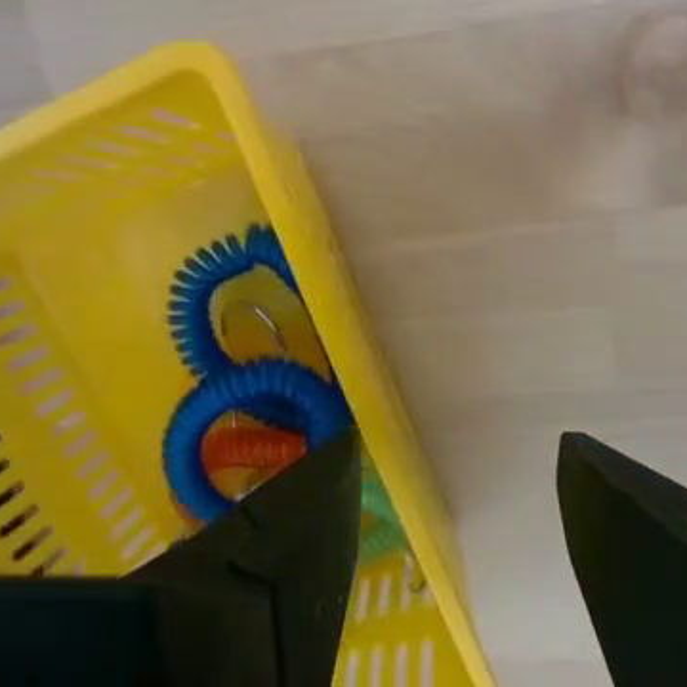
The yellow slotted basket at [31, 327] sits 14.1 centimeters from the gripper's fingertips.
